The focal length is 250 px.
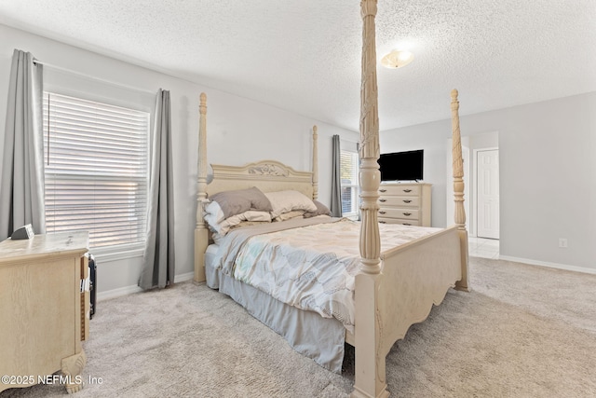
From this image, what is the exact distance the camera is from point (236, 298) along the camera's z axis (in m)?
2.33

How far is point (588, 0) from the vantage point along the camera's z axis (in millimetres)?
1672

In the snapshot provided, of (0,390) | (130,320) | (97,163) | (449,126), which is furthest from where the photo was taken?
(449,126)

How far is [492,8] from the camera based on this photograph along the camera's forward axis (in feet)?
5.78

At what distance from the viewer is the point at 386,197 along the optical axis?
4.82 m

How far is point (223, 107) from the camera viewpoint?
3281mm

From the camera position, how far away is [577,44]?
86.0 inches

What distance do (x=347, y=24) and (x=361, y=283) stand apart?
6.19 ft

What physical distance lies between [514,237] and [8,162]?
590cm

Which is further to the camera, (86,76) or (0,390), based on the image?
(86,76)

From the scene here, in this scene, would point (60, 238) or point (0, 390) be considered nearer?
point (0, 390)

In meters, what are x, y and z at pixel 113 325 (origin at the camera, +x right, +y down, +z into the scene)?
(-1.42, 0.97, 1.94)

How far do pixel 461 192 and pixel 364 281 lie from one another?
2089 mm

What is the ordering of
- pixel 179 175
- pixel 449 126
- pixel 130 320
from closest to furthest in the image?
pixel 130 320 → pixel 179 175 → pixel 449 126

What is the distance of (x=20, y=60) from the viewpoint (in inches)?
77.5

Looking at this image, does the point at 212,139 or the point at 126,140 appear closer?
the point at 126,140

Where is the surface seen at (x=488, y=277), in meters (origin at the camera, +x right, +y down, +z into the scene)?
(2.31, 0.95, 3.07)

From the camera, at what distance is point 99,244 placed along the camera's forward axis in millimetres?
2457

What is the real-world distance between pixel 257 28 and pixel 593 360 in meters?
3.20

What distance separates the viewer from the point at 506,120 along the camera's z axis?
154 inches

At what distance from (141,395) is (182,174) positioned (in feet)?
7.22

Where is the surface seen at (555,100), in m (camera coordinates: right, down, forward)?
(3.57, -1.37, 3.51)

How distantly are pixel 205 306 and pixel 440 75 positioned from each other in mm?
3407
